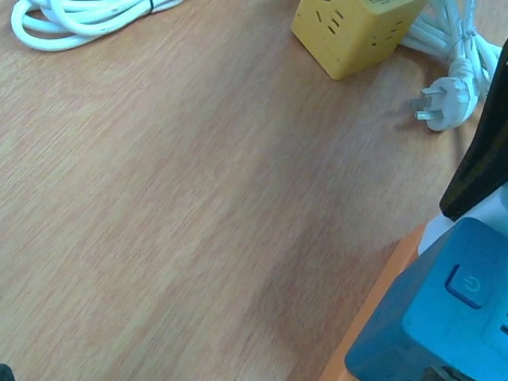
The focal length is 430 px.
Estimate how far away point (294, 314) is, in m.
0.229
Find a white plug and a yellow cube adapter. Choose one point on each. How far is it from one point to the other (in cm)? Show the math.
White plug: pixel (448, 102), depth ≈ 27.7 cm
Yellow cube adapter: pixel (351, 23), depth ≈ 27.1 cm
Gap across the image ≈ 8.2 cm
Depth gap = 27.7 - 27.1 = 0.6 cm
Distance = √(gap across the image² + depth gap²) = √(8.2² + 0.6²) = 8.2 cm
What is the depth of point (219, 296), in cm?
22.8
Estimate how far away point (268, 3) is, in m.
0.336
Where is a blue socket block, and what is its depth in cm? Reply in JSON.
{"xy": [476, 307], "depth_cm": 14.1}
